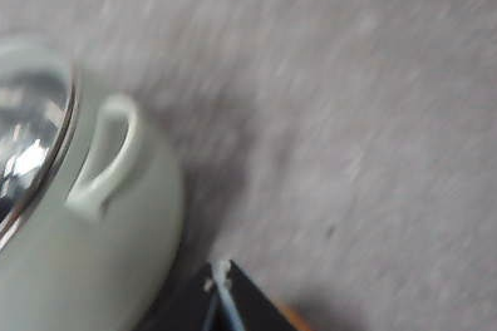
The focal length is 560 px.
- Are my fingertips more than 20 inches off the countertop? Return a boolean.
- False
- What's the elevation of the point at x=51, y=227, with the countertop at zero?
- Around 4.7 inches
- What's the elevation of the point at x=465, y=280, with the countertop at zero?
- Around 0.0 inches
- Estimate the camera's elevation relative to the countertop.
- Around 11.8 inches
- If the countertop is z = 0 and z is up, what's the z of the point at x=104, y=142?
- Around 4.5 inches
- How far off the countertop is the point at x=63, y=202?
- Around 4.8 inches
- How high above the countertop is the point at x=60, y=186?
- Around 5.0 inches
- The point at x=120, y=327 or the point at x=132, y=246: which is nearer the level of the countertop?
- The point at x=120, y=327
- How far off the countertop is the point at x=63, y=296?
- Around 3.4 inches
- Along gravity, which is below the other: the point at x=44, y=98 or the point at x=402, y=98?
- The point at x=402, y=98
